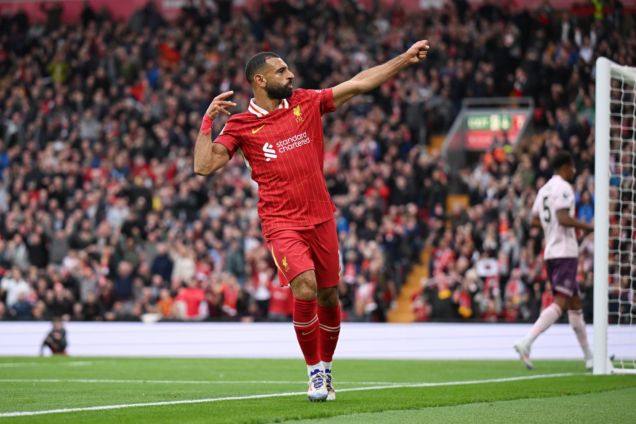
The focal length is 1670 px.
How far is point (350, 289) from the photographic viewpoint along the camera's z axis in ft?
114

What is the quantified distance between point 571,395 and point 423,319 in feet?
64.0

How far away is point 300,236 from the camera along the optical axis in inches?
470

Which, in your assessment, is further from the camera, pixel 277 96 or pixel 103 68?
pixel 103 68

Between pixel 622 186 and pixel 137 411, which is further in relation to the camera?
pixel 622 186

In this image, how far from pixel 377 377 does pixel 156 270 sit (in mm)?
20614

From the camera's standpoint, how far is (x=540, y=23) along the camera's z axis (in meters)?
45.1

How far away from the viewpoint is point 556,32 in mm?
44562

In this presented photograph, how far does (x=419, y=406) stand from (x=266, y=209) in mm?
1835

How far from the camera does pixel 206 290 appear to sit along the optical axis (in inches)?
1441

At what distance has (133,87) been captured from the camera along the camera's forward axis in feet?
169

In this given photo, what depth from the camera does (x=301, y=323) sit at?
1194 cm

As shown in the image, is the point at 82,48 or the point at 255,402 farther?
the point at 82,48

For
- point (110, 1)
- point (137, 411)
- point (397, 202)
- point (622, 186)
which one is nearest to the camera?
point (137, 411)

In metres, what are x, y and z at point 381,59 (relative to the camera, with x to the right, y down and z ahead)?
(1.82, -4.34, 47.50)

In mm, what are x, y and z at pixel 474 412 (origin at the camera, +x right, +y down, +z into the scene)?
(1042, 1337, 11125)

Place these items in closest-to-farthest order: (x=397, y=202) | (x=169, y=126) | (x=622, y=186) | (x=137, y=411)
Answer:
(x=137, y=411) → (x=622, y=186) → (x=397, y=202) → (x=169, y=126)

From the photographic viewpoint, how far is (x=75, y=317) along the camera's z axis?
3684 centimetres

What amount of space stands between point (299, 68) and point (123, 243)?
1035 centimetres

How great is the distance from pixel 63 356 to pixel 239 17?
23.7 meters

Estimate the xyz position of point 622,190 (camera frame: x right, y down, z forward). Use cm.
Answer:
(355, -25, 1947)

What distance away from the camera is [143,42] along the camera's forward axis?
53.3 metres

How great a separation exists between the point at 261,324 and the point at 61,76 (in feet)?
70.8
